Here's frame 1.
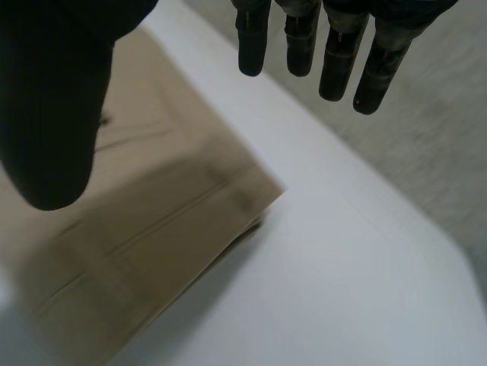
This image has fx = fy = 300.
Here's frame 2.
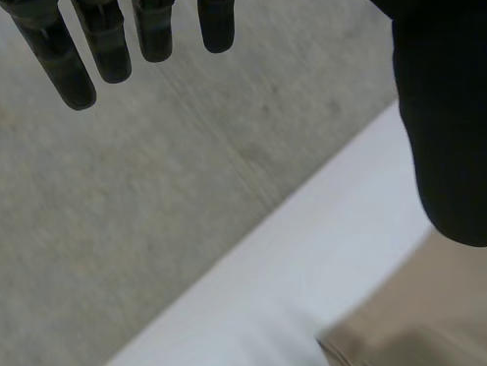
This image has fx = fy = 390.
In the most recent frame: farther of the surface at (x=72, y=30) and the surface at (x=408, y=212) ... surface at (x=72, y=30)
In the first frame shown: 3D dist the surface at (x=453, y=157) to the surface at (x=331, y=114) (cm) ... 24.2
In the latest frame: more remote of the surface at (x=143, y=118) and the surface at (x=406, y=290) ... surface at (x=143, y=118)
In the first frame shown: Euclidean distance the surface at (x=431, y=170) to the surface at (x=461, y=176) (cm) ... 5.1
